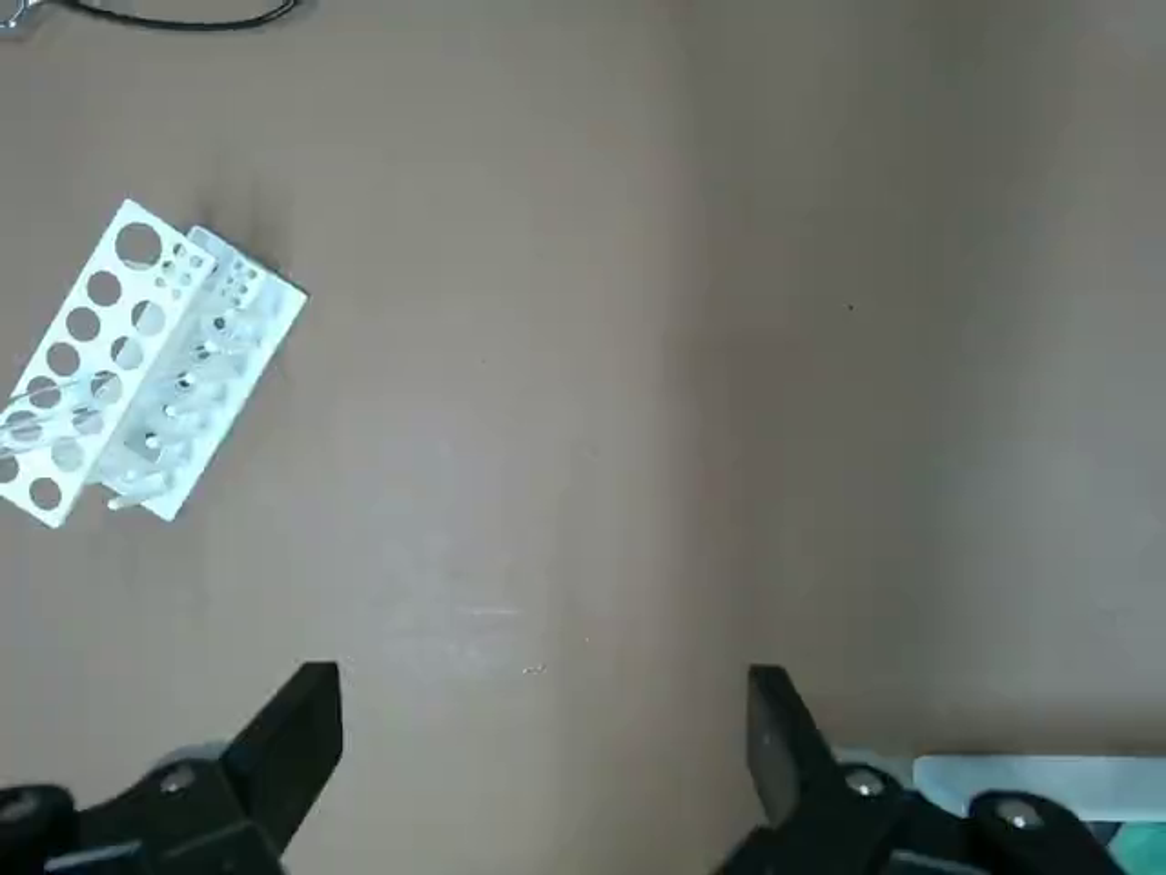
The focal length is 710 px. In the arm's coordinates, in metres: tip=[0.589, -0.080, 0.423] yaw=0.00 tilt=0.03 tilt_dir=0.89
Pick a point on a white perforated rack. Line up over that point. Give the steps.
White perforated rack: at (146, 363)
Going straight down, the gripper lands at: (573, 458)
Error right in the picture ~ -0.283 m
Error up in the picture ~ 0.076 m
Picture right, in the arm's axes = (cos(yaw), sin(yaw)) = (cos(0.00), sin(0.00)) = (1.000, 0.000)
Picture up, in the arm's axes = (-sin(yaw), cos(yaw)) = (0.000, 1.000)
Move = error right * picture right + error up * picture up = -0.283 * (1.000, 0.000) + 0.076 * (0.000, 1.000) = (-0.283, 0.076) m
Target = tip + move = (0.589, -0.080) + (-0.283, 0.076) = (0.306, -0.004) m
Length of the move = sqrt((-0.283)**2 + 0.076**2) = 0.293 m
Lined up before moving (within 0.02 m)? 0.293 >= 0.02, so no
